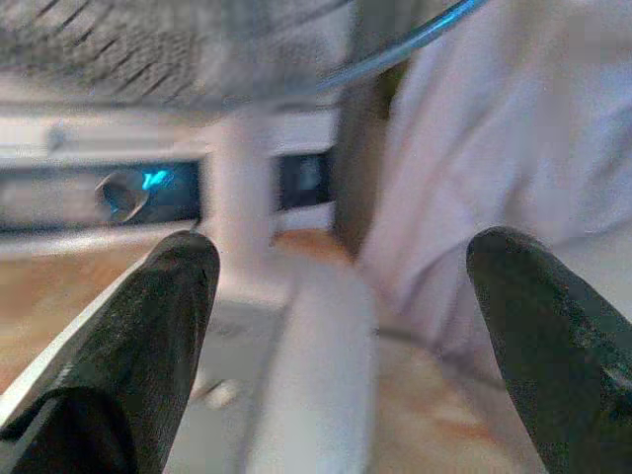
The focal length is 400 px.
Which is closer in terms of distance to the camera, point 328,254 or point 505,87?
point 505,87

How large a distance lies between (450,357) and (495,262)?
16.02 inches

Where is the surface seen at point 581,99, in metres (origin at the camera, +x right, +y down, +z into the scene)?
(0.184, -0.096, 0.282)

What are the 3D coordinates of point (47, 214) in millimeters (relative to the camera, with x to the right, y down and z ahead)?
(-310, -24, 456)

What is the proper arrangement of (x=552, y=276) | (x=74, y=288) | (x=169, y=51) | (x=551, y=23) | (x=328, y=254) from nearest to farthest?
(x=552, y=276) → (x=169, y=51) → (x=551, y=23) → (x=74, y=288) → (x=328, y=254)

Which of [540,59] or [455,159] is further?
[455,159]

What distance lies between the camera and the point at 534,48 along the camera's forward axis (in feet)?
0.976

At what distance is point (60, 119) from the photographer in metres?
0.428

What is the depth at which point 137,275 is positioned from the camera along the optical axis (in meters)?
0.076

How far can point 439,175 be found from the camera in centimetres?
39.1

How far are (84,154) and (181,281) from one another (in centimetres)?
45.2

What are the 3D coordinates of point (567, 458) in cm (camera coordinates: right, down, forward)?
(4.2, 3.8, 6.8)

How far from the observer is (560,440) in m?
0.068

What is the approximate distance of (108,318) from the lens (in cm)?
6.4

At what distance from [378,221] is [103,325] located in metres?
0.437

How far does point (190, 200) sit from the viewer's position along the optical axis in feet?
1.641

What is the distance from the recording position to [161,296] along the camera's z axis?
0.229 feet

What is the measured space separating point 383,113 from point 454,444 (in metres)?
0.354

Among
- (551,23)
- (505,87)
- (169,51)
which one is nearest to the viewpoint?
(169,51)

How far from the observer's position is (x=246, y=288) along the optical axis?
31.6 cm

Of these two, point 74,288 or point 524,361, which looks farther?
point 74,288

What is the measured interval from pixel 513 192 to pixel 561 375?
30.4 centimetres

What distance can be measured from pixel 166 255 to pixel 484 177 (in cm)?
32.7
